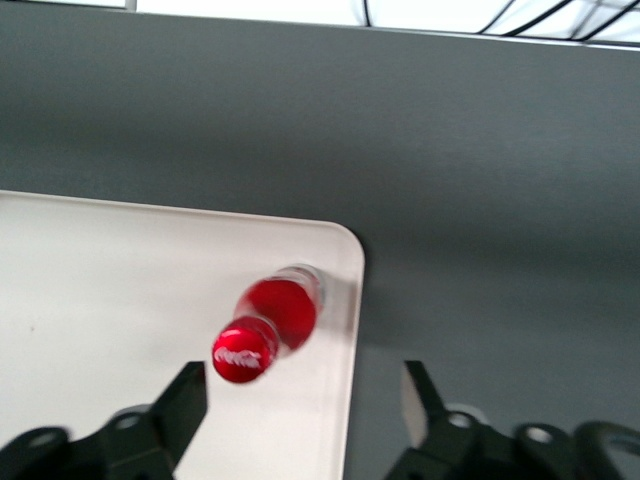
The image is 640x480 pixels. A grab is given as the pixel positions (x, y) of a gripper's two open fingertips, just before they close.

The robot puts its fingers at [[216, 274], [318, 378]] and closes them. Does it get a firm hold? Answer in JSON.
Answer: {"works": true}

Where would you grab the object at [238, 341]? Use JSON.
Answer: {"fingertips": [[220, 306], [291, 370]]}

